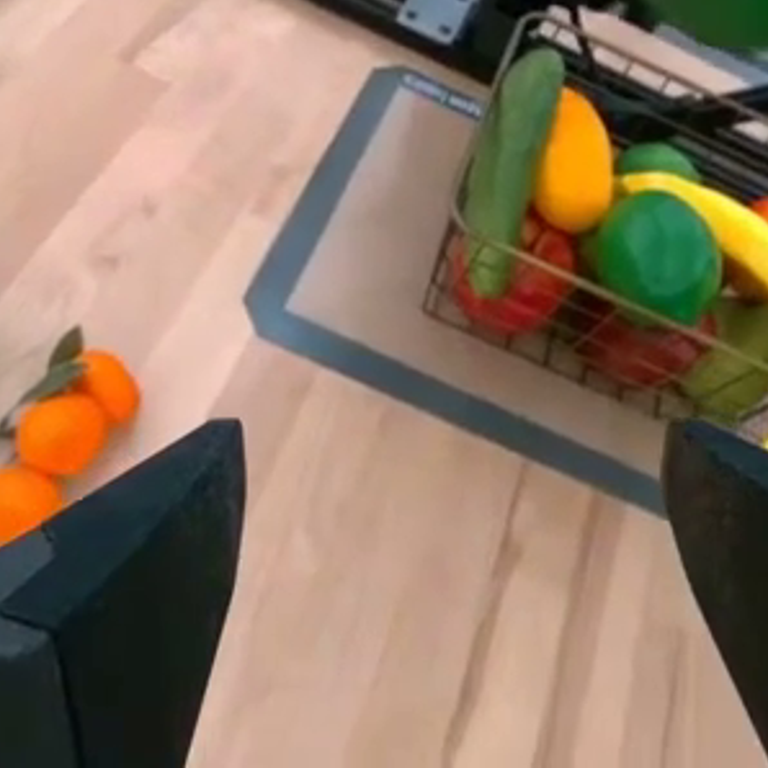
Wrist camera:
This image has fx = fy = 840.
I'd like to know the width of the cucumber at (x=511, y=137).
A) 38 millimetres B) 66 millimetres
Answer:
A
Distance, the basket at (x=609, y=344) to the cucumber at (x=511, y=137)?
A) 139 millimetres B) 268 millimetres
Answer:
A
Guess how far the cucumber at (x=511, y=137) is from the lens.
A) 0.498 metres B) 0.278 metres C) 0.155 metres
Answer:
A
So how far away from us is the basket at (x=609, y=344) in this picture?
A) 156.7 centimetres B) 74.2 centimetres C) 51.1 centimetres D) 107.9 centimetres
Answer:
C
